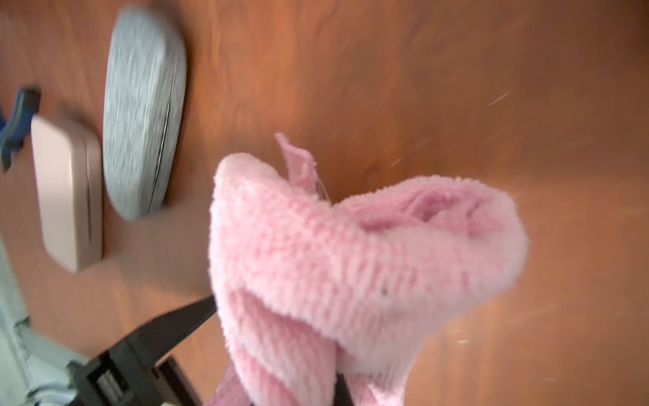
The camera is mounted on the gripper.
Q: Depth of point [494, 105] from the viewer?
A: 13.1 cm
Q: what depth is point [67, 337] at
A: 37.2 cm
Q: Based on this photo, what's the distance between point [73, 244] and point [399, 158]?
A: 34.6 cm
